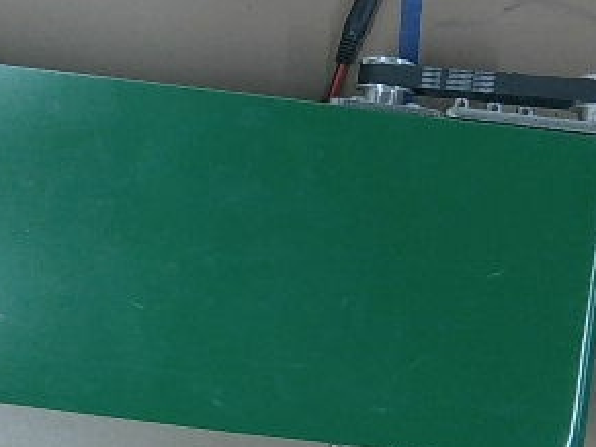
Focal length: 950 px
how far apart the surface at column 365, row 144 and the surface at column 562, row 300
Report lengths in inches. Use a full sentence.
The real-world distance between the surface at column 365, row 144 and the surface at column 562, row 300 is approximately 4 in.
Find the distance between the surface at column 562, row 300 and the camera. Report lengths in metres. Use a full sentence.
The surface at column 562, row 300 has a depth from the camera of 0.42 m.
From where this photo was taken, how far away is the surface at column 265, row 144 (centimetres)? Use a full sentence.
Along the camera's viewing axis, the surface at column 265, row 144 is 42 cm out.
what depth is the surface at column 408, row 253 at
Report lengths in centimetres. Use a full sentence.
The surface at column 408, row 253 appears at a camera distance of 42 cm.
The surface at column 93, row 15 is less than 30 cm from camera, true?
No
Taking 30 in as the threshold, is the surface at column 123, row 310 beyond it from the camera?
No
